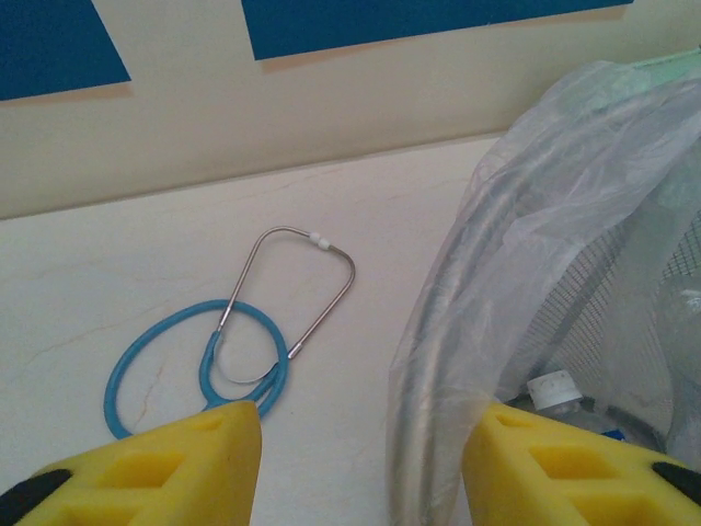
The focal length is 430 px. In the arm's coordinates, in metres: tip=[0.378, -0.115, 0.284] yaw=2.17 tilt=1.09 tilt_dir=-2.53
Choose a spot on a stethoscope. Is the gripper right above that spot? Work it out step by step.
Stethoscope: pixel (266, 393)
Spot straight below the gripper: below the image
Error right in the image ≈ -0.084 m
Error up in the image ≈ 0.102 m
Image right, in the arm's axes = (cos(yaw), sin(yaw)) = (cos(2.17), sin(2.17)) = (-0.564, 0.826)
Image up, in the arm's axes = (-sin(yaw), cos(yaw)) = (-0.826, -0.564)
Move = error right * image right + error up * image up = -0.084 * (-0.564, 0.826) + 0.102 * (-0.826, -0.564) = (-0.037, -0.127) m
Target = tip + move = (0.378, -0.115) + (-0.037, -0.127) = (0.341, -0.242) m
Length of the move = sqrt((-0.037)^2 + (-0.127)^2) = 0.132 m
Lined up (within 0.02 m)? 0.132 >= 0.02, so no
